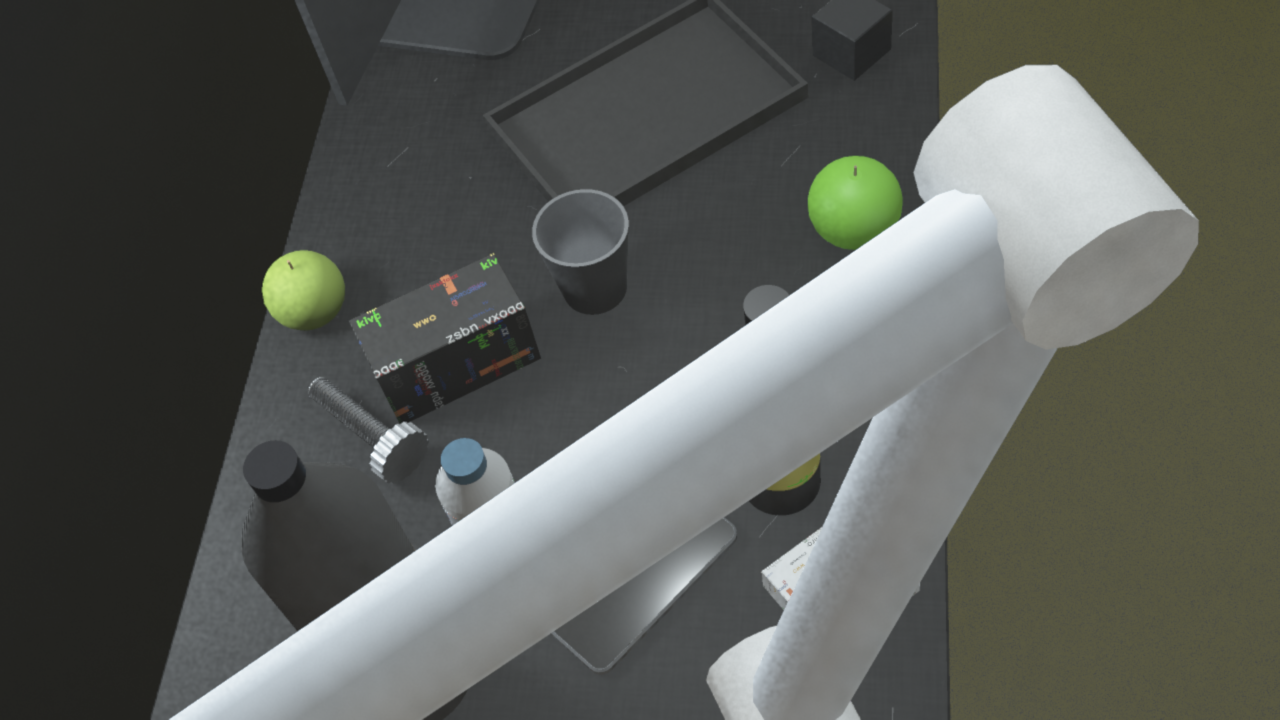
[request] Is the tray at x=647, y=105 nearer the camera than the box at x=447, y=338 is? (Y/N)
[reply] N
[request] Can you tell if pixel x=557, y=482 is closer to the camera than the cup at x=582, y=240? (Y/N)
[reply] Y
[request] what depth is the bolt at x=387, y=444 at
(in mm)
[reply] I'd estimate 1088 mm.
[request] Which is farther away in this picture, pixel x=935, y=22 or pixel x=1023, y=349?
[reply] Pixel x=935, y=22 sits farther back.
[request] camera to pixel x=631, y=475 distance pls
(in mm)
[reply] Somewhere near 481 mm.
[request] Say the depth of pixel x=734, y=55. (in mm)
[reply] Approximately 1326 mm.
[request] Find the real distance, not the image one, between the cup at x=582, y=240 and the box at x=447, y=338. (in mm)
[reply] About 158 mm apart.
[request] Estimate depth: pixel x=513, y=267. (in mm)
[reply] Its depth is about 1226 mm.
